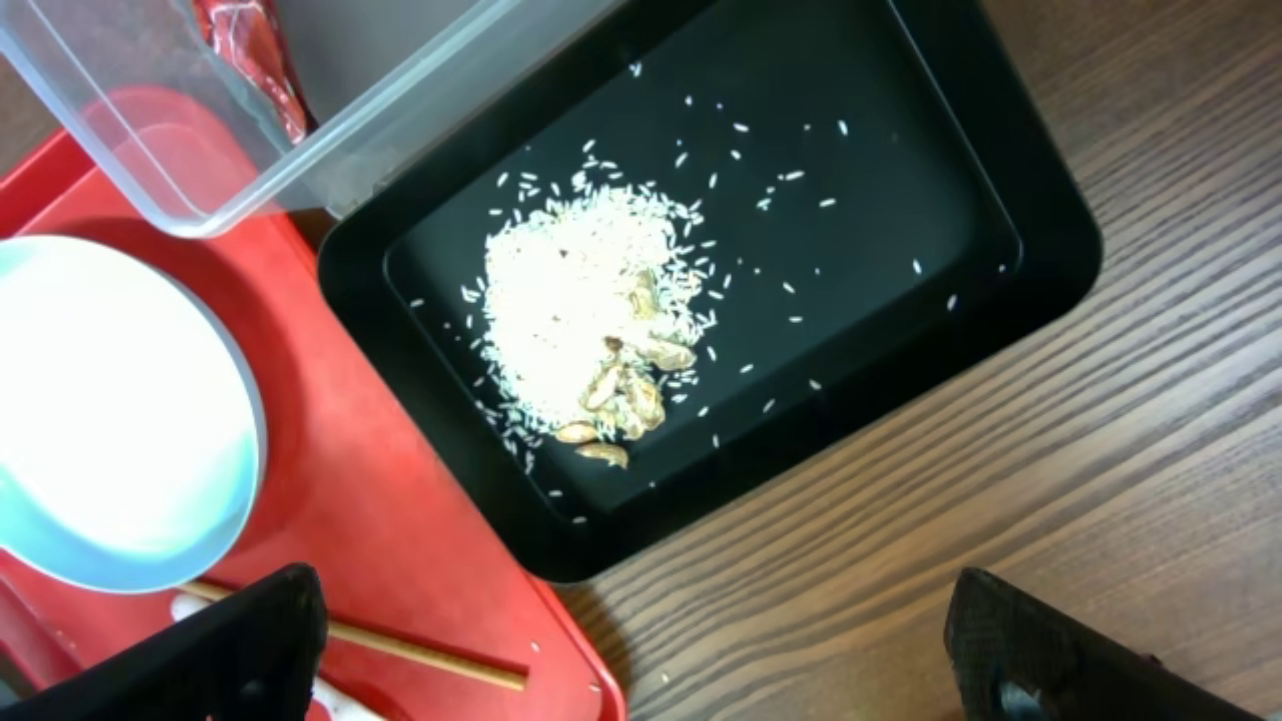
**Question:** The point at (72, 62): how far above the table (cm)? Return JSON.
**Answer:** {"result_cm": 9.2}

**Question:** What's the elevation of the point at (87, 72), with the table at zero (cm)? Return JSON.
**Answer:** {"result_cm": 8.9}

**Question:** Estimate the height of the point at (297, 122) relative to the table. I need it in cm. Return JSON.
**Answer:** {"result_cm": 1.7}

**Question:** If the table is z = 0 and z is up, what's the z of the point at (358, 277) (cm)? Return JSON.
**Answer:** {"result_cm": 2.0}

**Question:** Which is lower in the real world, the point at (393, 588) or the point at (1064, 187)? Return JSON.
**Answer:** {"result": "point at (393, 588)"}

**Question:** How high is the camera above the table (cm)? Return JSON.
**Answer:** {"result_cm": 29.6}

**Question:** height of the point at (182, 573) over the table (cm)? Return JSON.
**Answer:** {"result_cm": 1.6}

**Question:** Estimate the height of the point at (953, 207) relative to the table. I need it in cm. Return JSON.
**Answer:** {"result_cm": 0.0}

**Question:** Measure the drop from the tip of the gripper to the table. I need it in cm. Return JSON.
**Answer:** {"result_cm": 21.2}

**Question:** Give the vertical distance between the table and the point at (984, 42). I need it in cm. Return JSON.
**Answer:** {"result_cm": 3.5}

